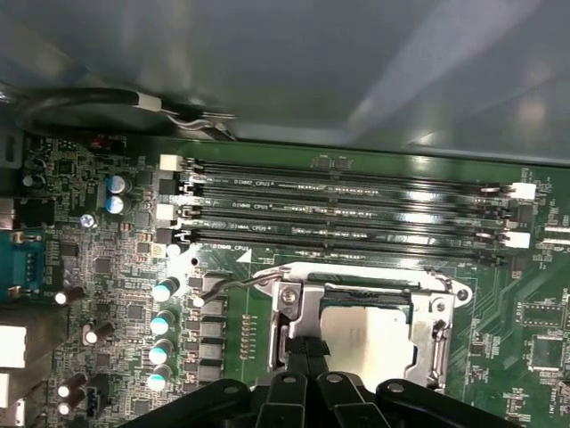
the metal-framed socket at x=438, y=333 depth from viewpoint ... 16.4 cm
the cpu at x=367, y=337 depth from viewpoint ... 16.2 cm
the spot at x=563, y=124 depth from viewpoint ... 10.1 cm
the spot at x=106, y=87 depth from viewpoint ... 10.9 cm
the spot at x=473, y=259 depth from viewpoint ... 16.5 cm
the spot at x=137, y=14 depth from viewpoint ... 6.6 cm
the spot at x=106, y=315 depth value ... 16.8 cm
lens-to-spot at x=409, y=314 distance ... 16.3 cm
